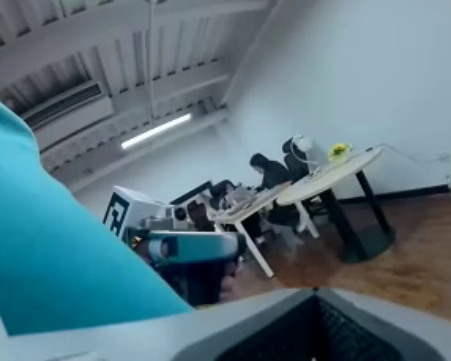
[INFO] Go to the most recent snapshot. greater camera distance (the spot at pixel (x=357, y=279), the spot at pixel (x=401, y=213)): the spot at pixel (x=401, y=213)
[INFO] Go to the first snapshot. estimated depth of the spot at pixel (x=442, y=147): 1.55 meters
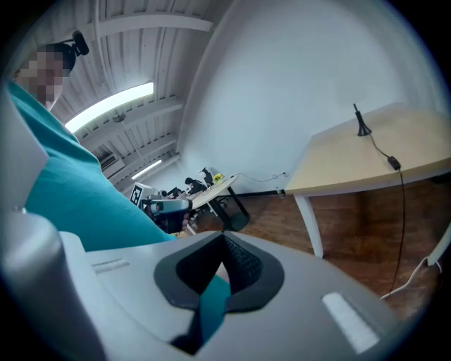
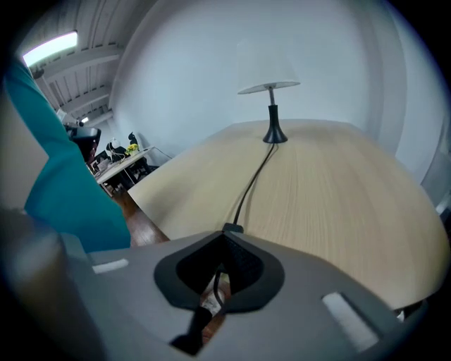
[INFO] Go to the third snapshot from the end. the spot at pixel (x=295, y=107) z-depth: 3.36 meters
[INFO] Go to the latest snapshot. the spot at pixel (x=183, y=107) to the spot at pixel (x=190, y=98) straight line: 0.15 meters
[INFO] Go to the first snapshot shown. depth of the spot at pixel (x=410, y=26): 1.42 meters
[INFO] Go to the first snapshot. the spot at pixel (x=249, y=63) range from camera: 4.12 meters
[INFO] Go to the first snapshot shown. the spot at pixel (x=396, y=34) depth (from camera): 1.57 meters
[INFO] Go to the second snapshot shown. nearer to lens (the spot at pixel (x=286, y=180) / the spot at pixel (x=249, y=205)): the spot at pixel (x=286, y=180)
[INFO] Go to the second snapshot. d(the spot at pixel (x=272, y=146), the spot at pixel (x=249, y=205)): 1.25 meters
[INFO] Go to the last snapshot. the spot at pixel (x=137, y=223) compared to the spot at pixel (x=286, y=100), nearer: the spot at pixel (x=286, y=100)
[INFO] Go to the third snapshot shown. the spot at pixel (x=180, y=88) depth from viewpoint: 0.96 meters
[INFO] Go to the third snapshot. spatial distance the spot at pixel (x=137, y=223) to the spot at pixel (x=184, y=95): 2.03 meters
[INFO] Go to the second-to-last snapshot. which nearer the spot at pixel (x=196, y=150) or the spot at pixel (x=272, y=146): the spot at pixel (x=272, y=146)
